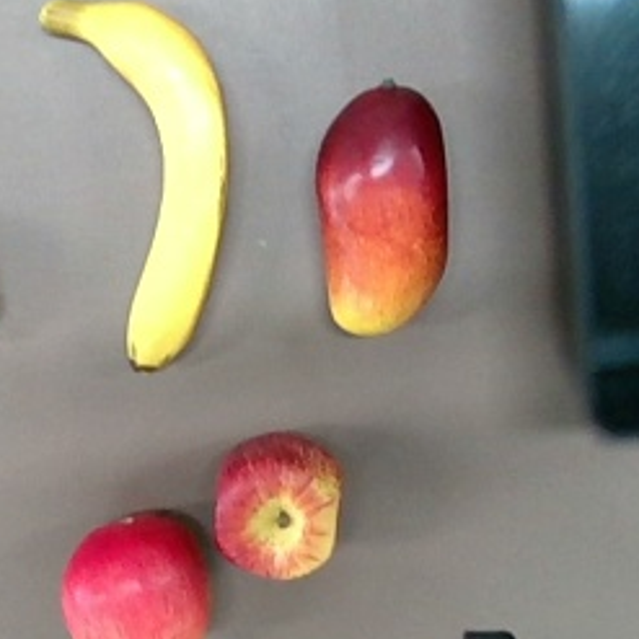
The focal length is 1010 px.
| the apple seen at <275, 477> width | 2.3 inches |
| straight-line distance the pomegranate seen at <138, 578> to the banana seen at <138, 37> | 10.3 inches |
